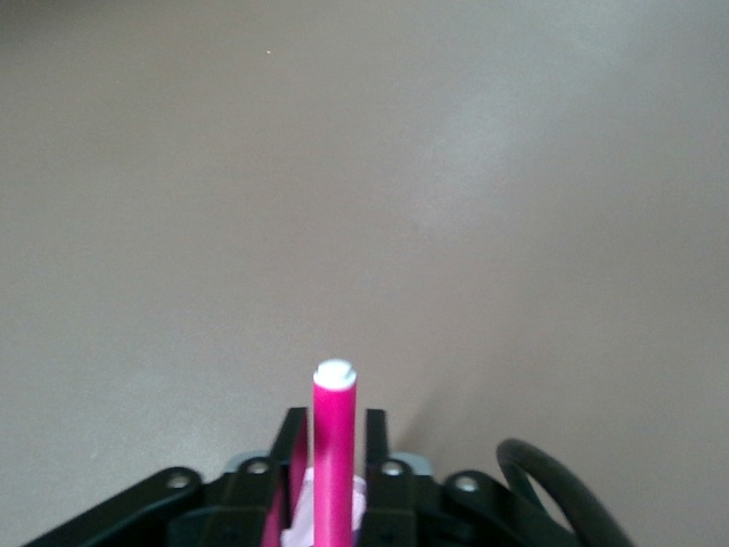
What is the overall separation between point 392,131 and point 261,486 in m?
0.347

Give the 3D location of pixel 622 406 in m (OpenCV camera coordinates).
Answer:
(0.180, 0.093, 0.309)

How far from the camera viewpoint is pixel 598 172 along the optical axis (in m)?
0.395

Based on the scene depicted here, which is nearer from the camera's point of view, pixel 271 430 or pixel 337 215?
pixel 271 430

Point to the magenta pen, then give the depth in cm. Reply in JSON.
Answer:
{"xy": [333, 455], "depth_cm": 14.8}

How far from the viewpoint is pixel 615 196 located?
384 mm

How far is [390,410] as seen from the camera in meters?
0.299

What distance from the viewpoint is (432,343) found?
32.0cm

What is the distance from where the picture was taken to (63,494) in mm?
268

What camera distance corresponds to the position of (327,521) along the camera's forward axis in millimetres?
156

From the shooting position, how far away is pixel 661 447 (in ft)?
0.978

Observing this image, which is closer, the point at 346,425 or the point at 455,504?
the point at 455,504

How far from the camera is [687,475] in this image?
29.2cm

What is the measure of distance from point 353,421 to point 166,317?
0.220m

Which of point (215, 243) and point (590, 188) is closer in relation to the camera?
point (215, 243)

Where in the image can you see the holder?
(360, 497)

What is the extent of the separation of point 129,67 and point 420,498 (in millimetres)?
464

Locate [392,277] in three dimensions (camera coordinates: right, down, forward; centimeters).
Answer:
(1.9, 0.2, 34.1)

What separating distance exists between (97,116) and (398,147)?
0.270 meters
